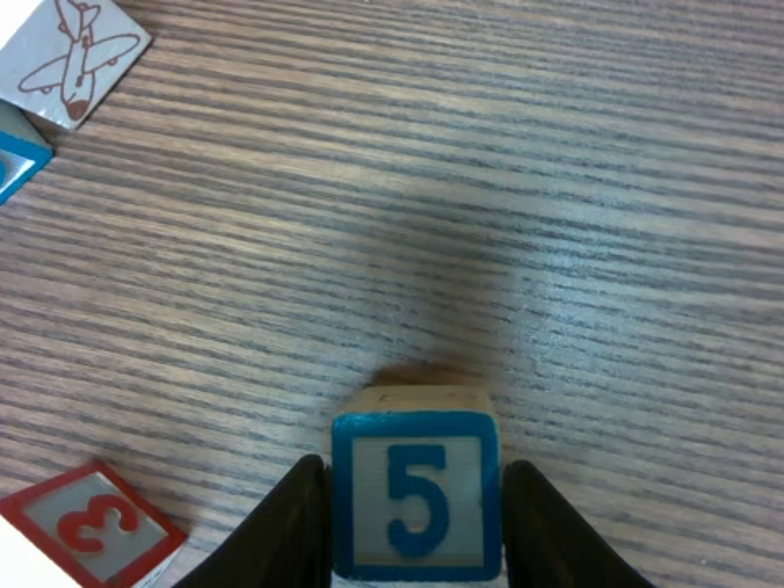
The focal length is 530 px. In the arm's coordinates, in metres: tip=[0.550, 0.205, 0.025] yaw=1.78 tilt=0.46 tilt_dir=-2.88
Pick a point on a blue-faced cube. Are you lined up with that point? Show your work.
Blue-faced cube: pixel (414, 432)
Spot straight below the gripper: (428, 486)
Offset right in the image ≈ -0.003 m
Offset up in the image ≈ 0.011 m
Image right, in the arm's axes = (cos(yaw), sin(yaw)) = (cos(1.78), sin(1.78)) = (-0.208, 0.978)
Image up, in the arm's axes = (-sin(yaw), cos(yaw)) = (-0.978, -0.208)
Move = offset right × image right + offset up × image up = -0.003 × (-0.208, 0.978) + 0.011 × (-0.978, -0.208) = (-0.010, -0.005) m
New position = tip + move = (0.550, 0.205) + (-0.010, -0.005) = (0.540, 0.200) m
Distance to move = √((-0.010)² + (-0.005)²) = 0.011 m
Lined up (within 0.02 m)? 0.011 < 0.02, so yes
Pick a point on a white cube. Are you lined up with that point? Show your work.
White cube: pixel (44, 51)
Spot straight below the gripper: (428, 486)
Offset right in the image ≈ -0.081 m
Offset up in the image ≈ 0.085 m
Image right, in the arm's axes = (cos(yaw), sin(yaw)) = (cos(1.78), sin(1.78)) = (-0.208, 0.978)
Image up, in the arm's axes = (-sin(yaw), cos(yaw)) = (-0.978, -0.208)
Move = offset right × image right + offset up × image up = -0.081 × (-0.208, 0.978) + 0.085 × (-0.978, -0.208) = (-0.066, -0.097) m
New position = tip + move = (0.550, 0.205) + (-0.066, -0.097) = (0.484, 0.108) m
Distance to move = √((-0.066)² + (-0.097)²) = 0.117 m
Lined up (within 0.02 m)? 0.117 ≥ 0.02, so no
